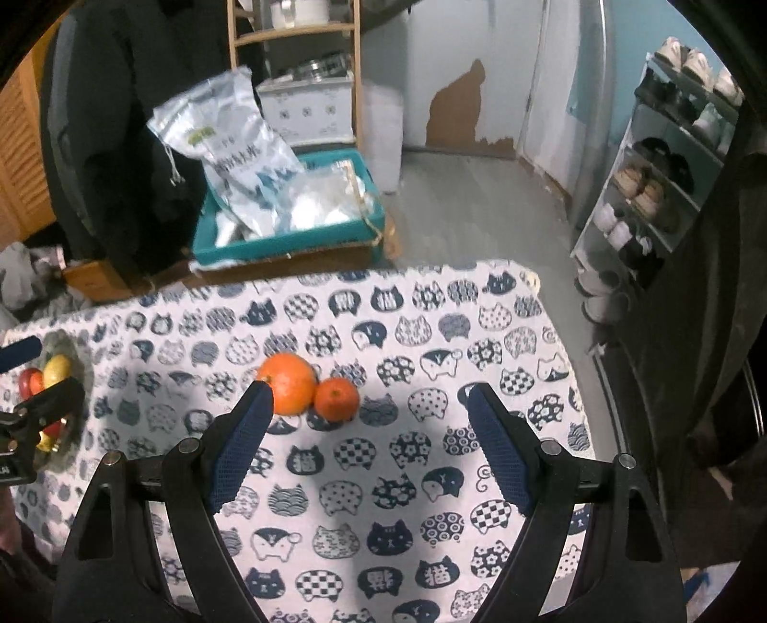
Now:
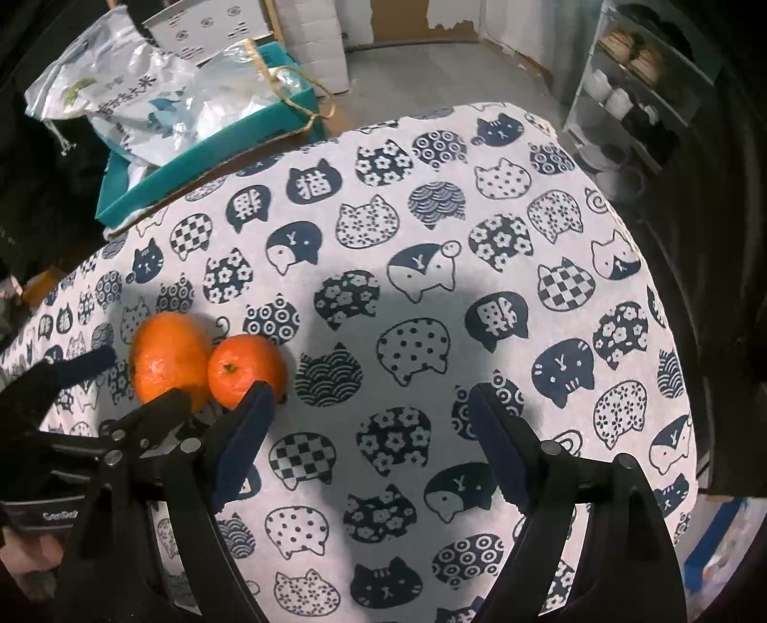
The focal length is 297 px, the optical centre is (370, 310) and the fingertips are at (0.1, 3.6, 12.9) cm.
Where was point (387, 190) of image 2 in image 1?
[427, 314]
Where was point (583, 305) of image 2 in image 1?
[524, 393]
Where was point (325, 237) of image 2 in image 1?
[389, 334]
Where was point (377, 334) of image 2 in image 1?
[409, 393]
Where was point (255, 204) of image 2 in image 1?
[350, 303]
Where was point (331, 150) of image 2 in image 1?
[400, 281]
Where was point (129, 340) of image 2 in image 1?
[234, 360]
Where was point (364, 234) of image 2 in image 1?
[411, 337]
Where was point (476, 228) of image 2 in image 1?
[473, 345]
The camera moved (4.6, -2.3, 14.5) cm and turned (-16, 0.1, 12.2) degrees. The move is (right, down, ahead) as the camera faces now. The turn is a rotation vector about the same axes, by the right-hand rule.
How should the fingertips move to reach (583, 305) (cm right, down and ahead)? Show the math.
In image 1: (524, 393)
Lens distortion: large, but it has little effect on this depth
Without the rotation = (524, 393) rotated by (16, -0.1, -12.2) degrees = (525, 275)
Shift in x = 525 - 583 = -58 px
Pixels from centre = 525 - 370 = 155 px
Depth = (focal length * move right - pixels from centre * move ahead) / shift = (297 * 4.6 - 155 * 14.5) / (-58) = (1366.2 - 2247.5) / (-58) = -881.3 / (-58) = 15.2 cm
Right of the camera: about 13.4 cm
Down from the camera: about -0.3 cm
Offset = (right, down, depth) - fingertips = (13.4, -0.3, 15.2) - (0.1, 3.6, 12.9) = (13.3, -3.9, 2.3) cm
Between the fingers? no
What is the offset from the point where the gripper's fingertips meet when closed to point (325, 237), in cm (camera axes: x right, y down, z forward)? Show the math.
In image 1: (389, 334)
Lens distortion: small
Without the rotation = (389, 334) rotated by (16, -0.1, -12.2) degrees = (385, 246)
Shift in x = 385 - 325 = 60 px
Pixels from centre = 385 - 370 = 15 px
Depth = (focal length * move right - pixels from centre * move ahead) / shift = (297 * 4.6 - 15 * 14.5) / 60 = (1366.2 - 217.5) / 60 = 1148.7 / 60 = 19.1 cm
Right of the camera: about -3.0 cm
Down from the camera: about -4.9 cm
Offset = (right, down, depth) - fingertips = (-3.0, -4.9, 19.1) - (0.1, 3.6, 12.9) = (-3.1, -8.5, 6.2) cm
Between the fingers? no
